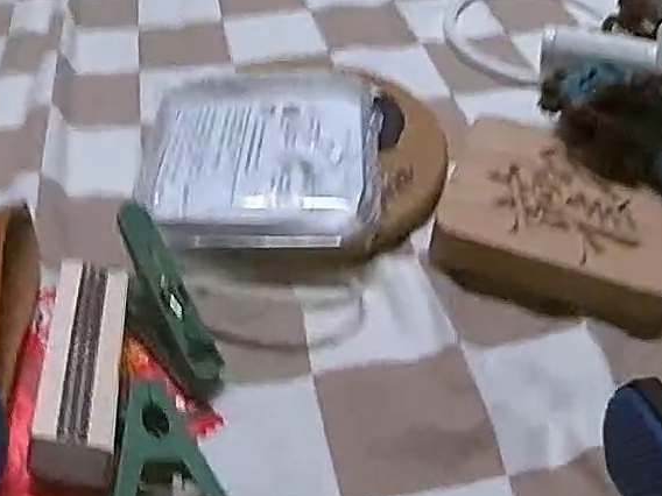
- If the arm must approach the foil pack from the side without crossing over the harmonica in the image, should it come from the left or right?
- right
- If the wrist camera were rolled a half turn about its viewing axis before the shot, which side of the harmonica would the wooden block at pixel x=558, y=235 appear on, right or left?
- left
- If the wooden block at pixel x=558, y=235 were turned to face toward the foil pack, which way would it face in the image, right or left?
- left
